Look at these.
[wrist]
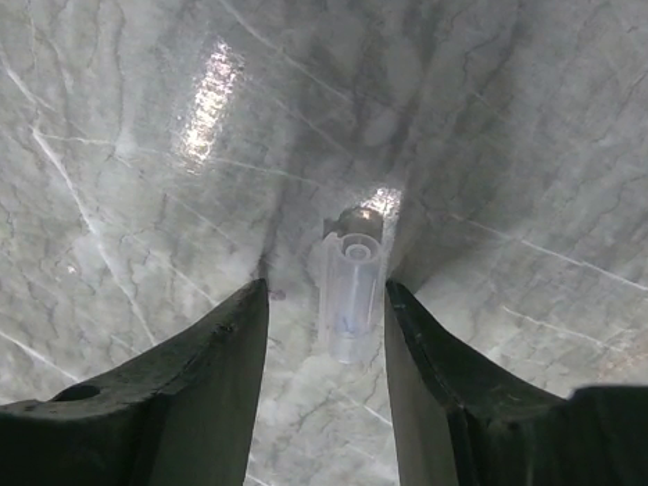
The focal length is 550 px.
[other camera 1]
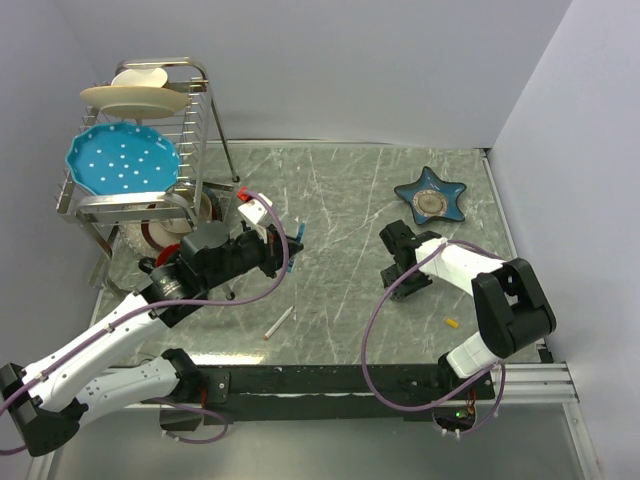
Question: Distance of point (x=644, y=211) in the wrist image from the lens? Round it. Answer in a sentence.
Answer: The distance between the camera and point (x=644, y=211) in the wrist image comes out to 12 cm.

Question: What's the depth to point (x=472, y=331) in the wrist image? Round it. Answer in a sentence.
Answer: The distance between the camera and point (x=472, y=331) in the wrist image comes out to 16 cm.

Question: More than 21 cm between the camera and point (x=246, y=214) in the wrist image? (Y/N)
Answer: N.

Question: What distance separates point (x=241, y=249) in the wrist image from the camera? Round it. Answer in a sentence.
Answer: From the lens, point (x=241, y=249) in the wrist image is about 15 cm away.

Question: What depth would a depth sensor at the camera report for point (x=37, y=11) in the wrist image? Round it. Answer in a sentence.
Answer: Seen from the camera, point (x=37, y=11) in the wrist image lies at a depth of 11 cm.

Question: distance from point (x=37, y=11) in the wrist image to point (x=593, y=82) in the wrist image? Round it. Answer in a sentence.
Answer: Going straight from point (x=37, y=11) in the wrist image to point (x=593, y=82) in the wrist image covers 11 cm.

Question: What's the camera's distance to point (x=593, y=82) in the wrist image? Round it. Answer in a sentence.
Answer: Relative to the camera, point (x=593, y=82) in the wrist image sits at a depth of 10 cm.

